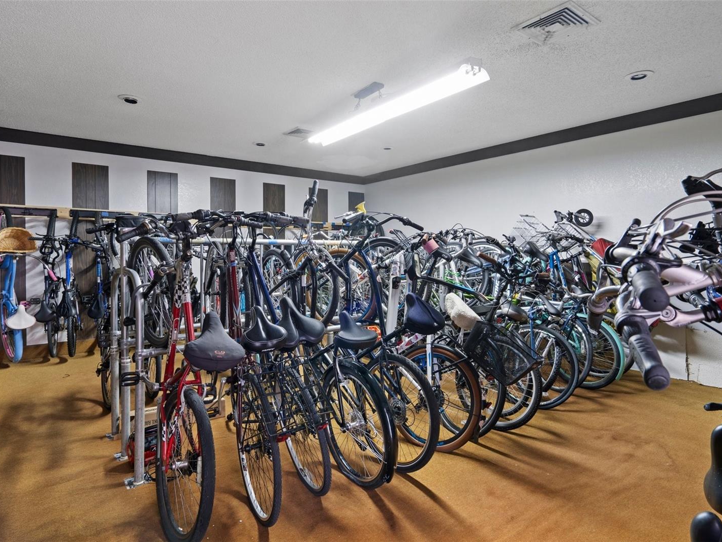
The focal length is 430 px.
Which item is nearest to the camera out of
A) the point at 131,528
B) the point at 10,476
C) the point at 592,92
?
the point at 131,528

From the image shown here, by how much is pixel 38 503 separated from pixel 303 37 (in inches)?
121

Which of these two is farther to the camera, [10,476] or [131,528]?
[10,476]

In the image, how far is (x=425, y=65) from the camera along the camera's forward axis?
3.35 m

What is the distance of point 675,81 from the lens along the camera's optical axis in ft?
12.1

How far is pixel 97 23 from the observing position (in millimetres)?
2709

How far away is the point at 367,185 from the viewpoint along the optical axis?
842 centimetres

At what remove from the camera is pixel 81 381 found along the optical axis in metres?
4.05

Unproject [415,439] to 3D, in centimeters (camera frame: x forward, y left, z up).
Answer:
(247, -31, -97)

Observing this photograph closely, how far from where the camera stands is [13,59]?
319 centimetres

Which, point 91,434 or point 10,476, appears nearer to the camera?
point 10,476

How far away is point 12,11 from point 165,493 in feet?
9.55

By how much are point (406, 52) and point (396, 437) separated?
2.64 metres

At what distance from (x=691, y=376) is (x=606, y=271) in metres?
1.29

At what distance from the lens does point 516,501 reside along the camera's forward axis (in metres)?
2.09

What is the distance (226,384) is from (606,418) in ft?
8.86

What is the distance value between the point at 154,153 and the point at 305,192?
2.47 metres

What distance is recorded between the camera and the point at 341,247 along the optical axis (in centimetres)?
348

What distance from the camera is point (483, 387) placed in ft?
8.56

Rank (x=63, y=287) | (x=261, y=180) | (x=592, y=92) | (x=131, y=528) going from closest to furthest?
1. (x=131, y=528)
2. (x=592, y=92)
3. (x=63, y=287)
4. (x=261, y=180)

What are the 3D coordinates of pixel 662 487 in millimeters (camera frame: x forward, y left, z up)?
(2209, -1556, -1114)

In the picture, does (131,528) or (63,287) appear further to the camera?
(63,287)

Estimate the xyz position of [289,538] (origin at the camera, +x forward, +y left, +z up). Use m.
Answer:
(1.82, 0.30, -1.14)
